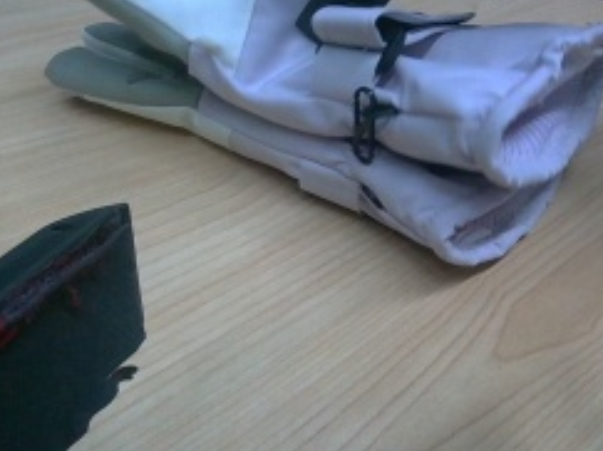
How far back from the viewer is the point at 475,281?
17.8 cm

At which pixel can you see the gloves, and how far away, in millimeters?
(236, 23), 215 millimeters

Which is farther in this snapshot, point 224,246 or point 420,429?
point 224,246

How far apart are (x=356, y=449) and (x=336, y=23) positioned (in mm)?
140

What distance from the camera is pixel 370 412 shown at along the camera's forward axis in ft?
0.47

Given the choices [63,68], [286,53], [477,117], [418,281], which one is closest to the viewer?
[477,117]

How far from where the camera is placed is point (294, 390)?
14.9 centimetres

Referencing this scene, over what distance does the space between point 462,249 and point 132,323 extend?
115 millimetres

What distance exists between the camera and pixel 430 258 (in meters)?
0.19

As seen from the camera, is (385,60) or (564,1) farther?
(564,1)

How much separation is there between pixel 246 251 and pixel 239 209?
0.03 metres

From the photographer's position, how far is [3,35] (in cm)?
36.8

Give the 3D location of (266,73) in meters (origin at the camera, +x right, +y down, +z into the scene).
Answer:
(-0.014, -0.061, 0.216)

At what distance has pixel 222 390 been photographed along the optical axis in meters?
0.15

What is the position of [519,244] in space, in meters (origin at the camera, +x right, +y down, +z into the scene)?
(0.081, 0.007, 0.192)

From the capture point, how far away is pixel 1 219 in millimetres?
213

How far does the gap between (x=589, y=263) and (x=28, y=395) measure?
177 millimetres

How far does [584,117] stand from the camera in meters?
0.19
